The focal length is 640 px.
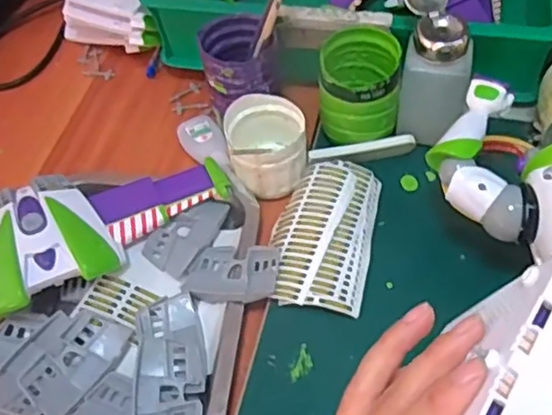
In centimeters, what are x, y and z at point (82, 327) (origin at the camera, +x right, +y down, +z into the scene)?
(-13.7, 8.5, 45.5)

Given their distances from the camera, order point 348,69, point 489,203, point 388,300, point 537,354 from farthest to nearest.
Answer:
point 348,69 > point 388,300 > point 489,203 > point 537,354

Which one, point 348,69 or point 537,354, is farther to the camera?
point 348,69

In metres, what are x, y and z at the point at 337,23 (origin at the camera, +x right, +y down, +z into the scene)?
(0.051, -0.151, 0.522)

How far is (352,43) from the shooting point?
506 millimetres

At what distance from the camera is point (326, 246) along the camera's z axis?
0.457 metres

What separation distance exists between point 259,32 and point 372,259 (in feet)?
0.683

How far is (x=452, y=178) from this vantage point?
421 mm

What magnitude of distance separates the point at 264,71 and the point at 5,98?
277 mm

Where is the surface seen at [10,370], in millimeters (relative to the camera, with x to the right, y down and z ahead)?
(-180, 110, 437)

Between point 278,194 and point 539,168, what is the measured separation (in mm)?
206

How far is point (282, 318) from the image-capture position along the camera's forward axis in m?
0.445

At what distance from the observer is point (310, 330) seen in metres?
0.439

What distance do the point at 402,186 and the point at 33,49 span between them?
43.6cm

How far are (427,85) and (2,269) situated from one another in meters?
0.338

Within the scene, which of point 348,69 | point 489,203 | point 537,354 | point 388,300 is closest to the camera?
point 537,354

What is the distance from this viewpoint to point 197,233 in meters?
0.503

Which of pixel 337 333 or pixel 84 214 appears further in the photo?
pixel 84 214

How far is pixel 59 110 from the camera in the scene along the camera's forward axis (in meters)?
0.619

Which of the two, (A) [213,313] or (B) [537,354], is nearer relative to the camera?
(B) [537,354]

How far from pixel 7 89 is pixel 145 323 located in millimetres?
314

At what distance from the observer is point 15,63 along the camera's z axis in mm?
678

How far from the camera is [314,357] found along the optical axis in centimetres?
43.0
